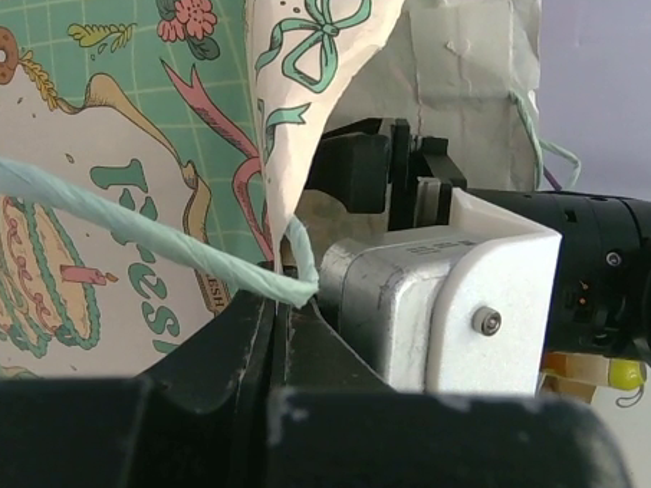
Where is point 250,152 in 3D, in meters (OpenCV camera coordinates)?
(-0.020, -0.024, 0.147)

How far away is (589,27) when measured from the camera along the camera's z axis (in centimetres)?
73.0

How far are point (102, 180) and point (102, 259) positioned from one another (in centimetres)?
2.8

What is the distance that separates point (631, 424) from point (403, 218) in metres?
1.40

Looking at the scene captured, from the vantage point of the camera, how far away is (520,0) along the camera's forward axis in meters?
0.21

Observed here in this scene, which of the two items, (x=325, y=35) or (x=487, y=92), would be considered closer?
(x=325, y=35)

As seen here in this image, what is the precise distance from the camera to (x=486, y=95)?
23.1 centimetres

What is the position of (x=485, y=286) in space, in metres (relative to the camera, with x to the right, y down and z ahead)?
(0.034, 0.009, 0.123)

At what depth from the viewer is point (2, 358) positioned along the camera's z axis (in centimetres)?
23.9

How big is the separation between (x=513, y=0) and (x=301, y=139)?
0.13 meters

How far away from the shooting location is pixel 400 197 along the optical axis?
0.684 feet

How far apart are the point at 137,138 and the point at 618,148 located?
32.44 inches

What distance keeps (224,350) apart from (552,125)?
0.87m

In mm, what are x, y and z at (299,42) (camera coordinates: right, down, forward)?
(-6, -46, 125)

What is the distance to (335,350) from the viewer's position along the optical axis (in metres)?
0.09

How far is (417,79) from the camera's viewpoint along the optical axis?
0.23 meters

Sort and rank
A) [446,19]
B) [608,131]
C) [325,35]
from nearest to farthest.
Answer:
[325,35]
[446,19]
[608,131]

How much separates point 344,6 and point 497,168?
133 millimetres

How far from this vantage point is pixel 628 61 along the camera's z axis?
0.73 m

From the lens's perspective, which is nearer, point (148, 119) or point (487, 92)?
point (148, 119)

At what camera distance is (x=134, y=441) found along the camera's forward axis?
0.04 m

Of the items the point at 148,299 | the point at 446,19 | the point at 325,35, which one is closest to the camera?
the point at 325,35
